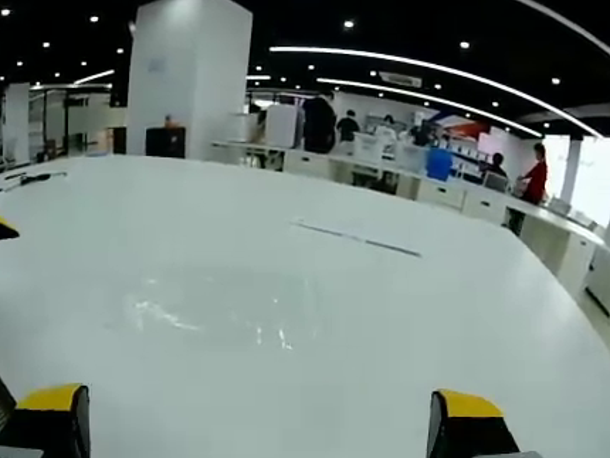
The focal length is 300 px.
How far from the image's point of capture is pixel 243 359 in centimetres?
25.4

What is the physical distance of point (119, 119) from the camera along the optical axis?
4.566 meters

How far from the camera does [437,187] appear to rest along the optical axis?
2.186 metres

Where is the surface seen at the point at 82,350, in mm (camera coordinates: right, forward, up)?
(-203, 206, -113)

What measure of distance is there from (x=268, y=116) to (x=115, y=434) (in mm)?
2585

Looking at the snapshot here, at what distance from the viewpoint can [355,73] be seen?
5.098m

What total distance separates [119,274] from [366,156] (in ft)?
7.308

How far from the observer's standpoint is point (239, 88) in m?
2.961

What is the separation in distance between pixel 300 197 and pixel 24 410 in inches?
34.10

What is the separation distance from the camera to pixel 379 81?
5.125 metres

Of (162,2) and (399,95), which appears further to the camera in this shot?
(399,95)

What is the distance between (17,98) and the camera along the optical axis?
11.105ft

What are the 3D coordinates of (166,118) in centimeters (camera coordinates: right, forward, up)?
(-126.4, 248.9, 107.4)

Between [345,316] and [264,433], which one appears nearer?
[264,433]

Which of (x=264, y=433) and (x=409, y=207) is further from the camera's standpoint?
(x=409, y=207)

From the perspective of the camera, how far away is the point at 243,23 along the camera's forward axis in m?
2.733

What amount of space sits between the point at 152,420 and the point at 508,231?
1264 millimetres

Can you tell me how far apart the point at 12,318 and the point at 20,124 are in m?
6.530

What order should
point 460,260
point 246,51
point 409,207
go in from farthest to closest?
1. point 246,51
2. point 409,207
3. point 460,260

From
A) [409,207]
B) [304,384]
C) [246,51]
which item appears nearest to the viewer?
[304,384]

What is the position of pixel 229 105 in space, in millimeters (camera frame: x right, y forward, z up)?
(-747, 2874, 1298)

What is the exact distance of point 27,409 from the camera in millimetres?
49

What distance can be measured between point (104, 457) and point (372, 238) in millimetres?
599
